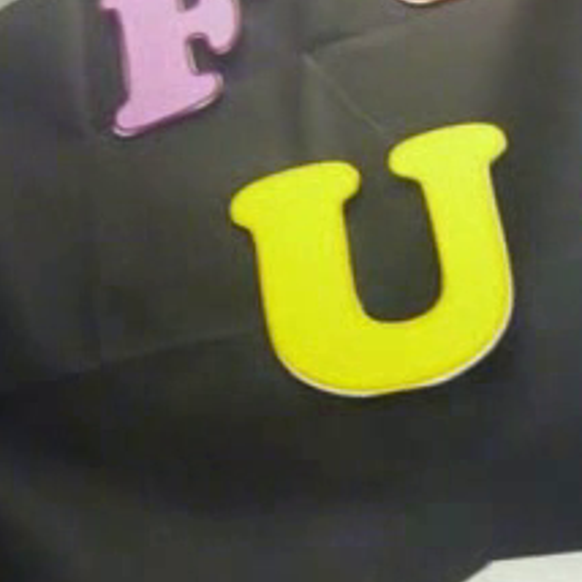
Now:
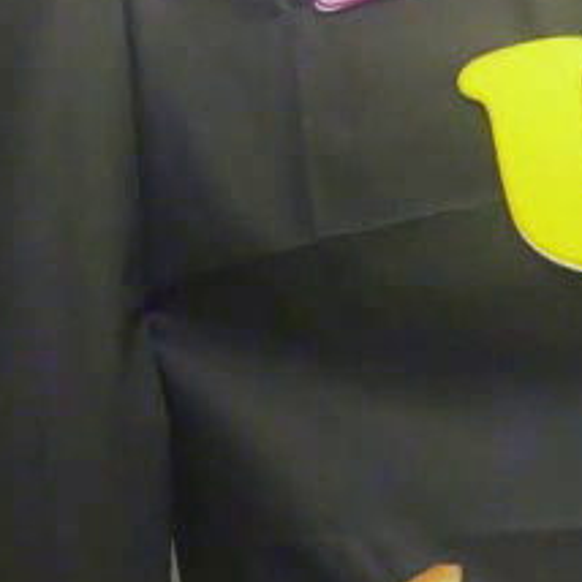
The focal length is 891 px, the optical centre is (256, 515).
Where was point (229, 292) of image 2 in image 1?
[27, 407]
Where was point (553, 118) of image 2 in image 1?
[312, 244]
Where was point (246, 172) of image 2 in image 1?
[44, 294]
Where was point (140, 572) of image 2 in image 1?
out of view
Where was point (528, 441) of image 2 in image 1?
[288, 547]
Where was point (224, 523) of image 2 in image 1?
out of view
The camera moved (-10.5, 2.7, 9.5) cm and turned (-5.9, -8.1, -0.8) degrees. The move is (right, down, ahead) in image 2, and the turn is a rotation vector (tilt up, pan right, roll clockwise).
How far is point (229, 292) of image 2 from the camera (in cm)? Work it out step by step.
Match in image 1: (27, 407)
Lens distortion: too large to triangulate
Depth ≈ 105.9 cm
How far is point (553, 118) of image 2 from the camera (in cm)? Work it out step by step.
Match in image 1: (312, 244)
Lens distortion: too large to triangulate
Depth ≈ 80.5 cm
